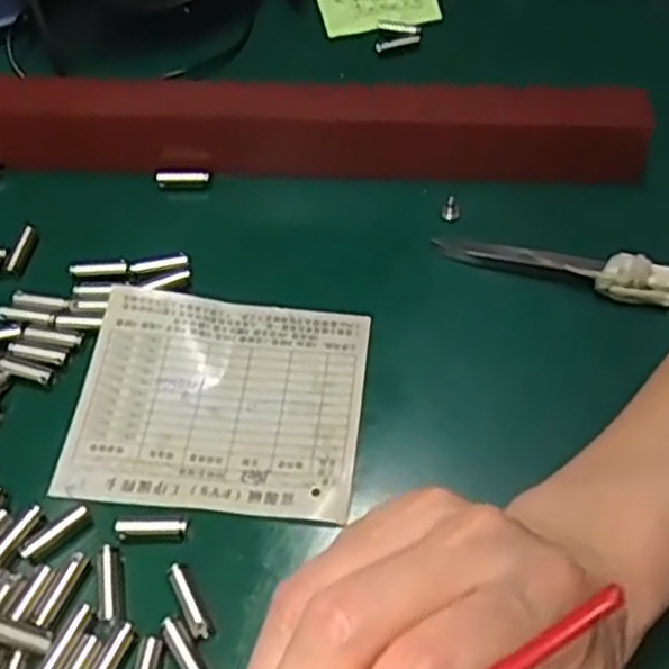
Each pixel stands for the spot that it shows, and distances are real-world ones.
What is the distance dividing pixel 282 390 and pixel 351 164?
12.2 centimetres

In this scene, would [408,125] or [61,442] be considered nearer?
[61,442]

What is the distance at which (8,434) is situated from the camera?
13.06 inches

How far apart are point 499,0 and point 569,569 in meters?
0.41

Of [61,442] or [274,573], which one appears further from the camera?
[61,442]

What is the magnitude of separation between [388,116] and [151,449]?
0.565 ft

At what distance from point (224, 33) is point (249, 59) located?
2.0 cm

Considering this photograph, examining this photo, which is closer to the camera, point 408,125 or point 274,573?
point 274,573

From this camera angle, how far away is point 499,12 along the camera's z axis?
0.52 meters

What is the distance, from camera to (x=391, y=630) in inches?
6.91

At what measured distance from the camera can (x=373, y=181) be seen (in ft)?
1.32

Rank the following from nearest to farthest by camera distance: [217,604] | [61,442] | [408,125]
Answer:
[217,604] → [61,442] → [408,125]

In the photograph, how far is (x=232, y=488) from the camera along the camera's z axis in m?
0.32

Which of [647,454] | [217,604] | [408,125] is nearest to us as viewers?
[647,454]

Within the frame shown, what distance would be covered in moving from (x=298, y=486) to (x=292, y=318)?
73 mm

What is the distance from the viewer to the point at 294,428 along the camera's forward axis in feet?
1.08

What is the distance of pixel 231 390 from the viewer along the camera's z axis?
34.0 centimetres

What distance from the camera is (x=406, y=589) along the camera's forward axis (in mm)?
182

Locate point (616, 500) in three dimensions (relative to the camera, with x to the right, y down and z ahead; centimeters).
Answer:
(8.4, 4.9, 25.7)

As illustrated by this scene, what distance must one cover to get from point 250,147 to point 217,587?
20.1 cm

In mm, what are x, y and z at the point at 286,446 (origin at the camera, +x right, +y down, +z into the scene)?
(-18, 42, 325)

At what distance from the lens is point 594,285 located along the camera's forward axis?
352 millimetres

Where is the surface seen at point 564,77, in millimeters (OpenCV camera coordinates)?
(152, -170, 544)
